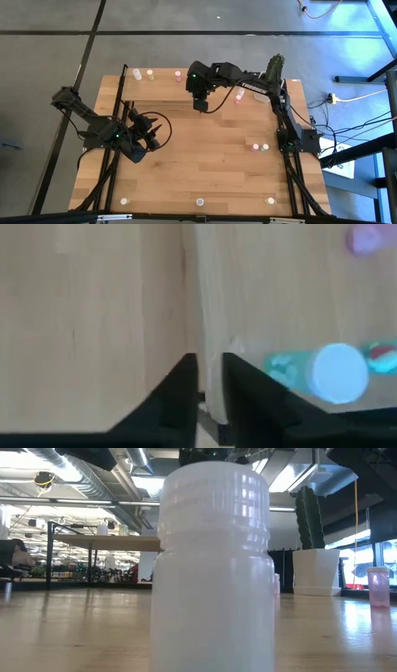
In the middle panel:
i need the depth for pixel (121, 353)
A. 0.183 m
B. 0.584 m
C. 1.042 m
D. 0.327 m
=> D. 0.327 m
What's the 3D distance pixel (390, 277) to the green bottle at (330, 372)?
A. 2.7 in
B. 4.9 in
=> B. 4.9 in
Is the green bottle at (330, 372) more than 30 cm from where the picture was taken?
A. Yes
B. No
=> B. No
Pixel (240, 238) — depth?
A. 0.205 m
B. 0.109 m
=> A. 0.205 m
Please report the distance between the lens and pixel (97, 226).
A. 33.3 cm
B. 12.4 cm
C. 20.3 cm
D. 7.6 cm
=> A. 33.3 cm
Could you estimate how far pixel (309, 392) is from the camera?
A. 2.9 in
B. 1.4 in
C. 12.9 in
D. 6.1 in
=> D. 6.1 in
